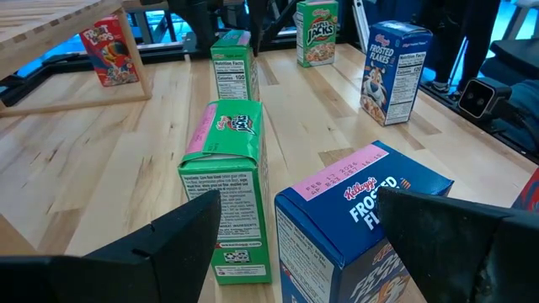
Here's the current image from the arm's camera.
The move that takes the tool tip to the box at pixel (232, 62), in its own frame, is 2.2 inches left, 1.9 inches up and 8.9 inches forward.
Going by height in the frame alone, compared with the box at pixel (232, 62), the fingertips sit lower.
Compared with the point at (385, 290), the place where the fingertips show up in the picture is higher.
